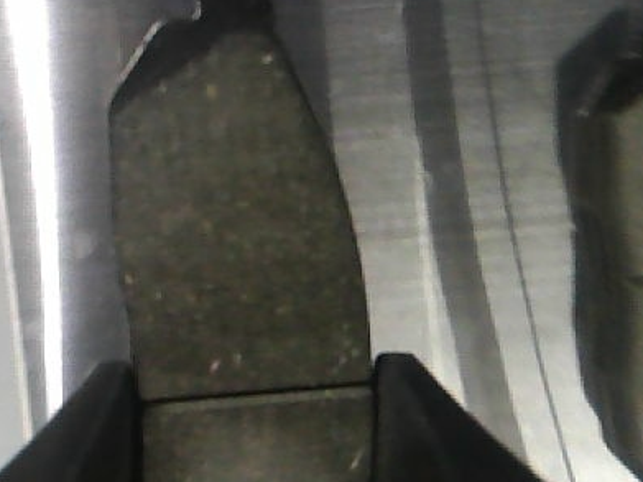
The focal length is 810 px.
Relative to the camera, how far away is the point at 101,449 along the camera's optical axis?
0.306ft

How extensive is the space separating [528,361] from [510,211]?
0.039 metres

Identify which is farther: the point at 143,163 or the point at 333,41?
the point at 333,41

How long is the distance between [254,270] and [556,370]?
12.8 cm

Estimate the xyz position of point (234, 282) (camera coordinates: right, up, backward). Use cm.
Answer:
(-1.2, -0.6, -11.1)

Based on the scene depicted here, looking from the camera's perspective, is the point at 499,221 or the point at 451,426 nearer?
the point at 451,426

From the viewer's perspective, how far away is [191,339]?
0.363ft

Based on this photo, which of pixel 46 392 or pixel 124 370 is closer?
pixel 124 370

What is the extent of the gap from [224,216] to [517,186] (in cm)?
11.6

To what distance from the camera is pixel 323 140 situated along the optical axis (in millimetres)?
113

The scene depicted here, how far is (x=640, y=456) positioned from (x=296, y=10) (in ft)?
0.450

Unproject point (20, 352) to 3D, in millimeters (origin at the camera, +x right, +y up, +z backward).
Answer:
(-76, -29, -204)

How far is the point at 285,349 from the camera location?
0.370ft

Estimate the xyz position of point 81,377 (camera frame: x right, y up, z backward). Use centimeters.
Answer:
(-5.9, -3.4, -20.0)

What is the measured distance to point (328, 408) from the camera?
114 millimetres

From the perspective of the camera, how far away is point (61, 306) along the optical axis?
19.6cm

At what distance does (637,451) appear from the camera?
21.0cm

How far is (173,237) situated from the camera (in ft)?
0.358

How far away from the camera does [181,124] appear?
0.358 ft

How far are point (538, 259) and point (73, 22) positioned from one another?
0.129 metres

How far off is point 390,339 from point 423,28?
0.078 m
